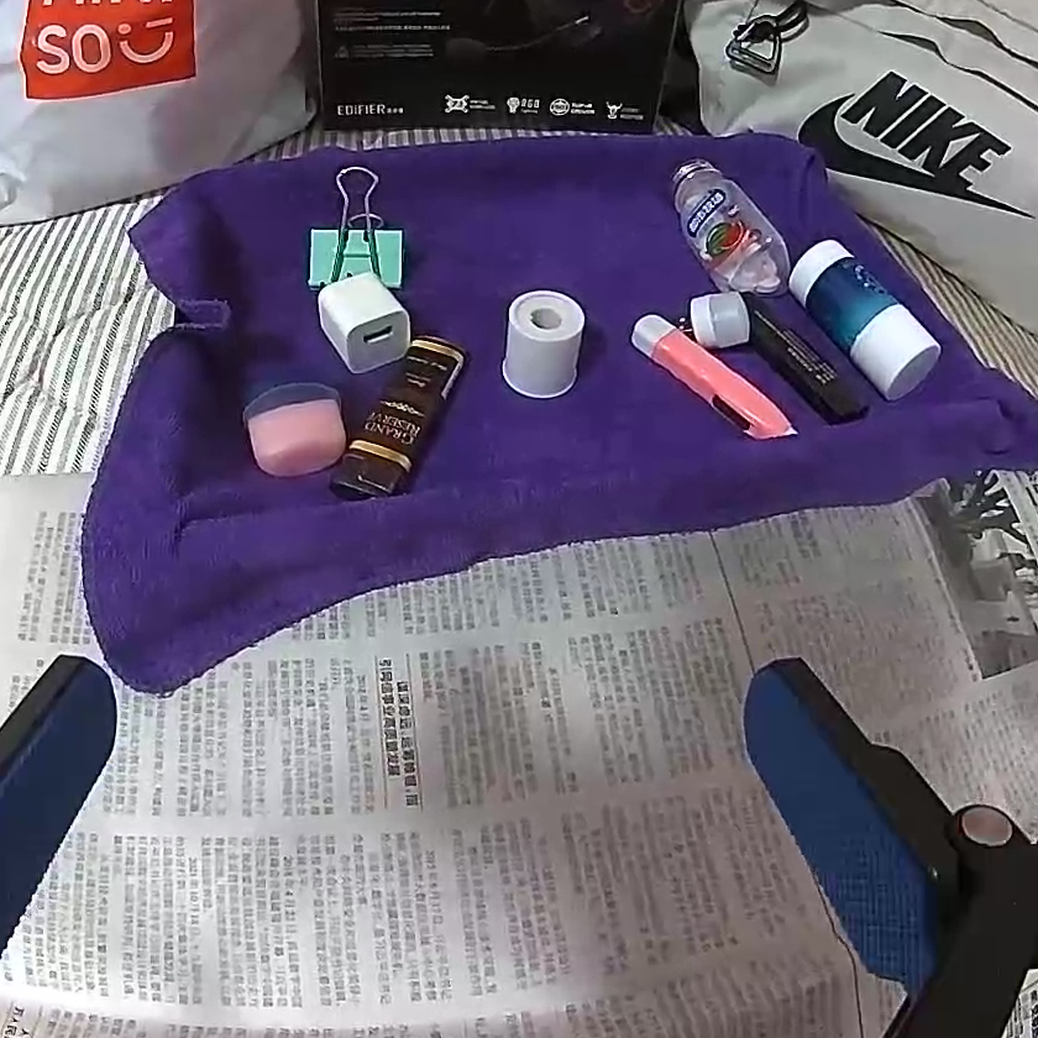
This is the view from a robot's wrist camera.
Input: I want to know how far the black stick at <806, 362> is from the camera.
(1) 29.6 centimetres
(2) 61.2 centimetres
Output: 1
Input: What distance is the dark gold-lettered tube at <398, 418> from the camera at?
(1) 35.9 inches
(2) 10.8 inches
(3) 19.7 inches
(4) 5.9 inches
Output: 2
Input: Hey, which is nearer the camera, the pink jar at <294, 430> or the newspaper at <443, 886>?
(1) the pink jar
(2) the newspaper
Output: 2
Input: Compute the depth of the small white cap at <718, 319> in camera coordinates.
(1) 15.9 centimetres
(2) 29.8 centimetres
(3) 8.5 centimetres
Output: 2
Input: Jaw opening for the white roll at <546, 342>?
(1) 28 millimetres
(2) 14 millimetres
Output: 1
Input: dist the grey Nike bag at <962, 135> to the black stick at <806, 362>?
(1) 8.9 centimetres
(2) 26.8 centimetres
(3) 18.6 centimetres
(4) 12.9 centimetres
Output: 3
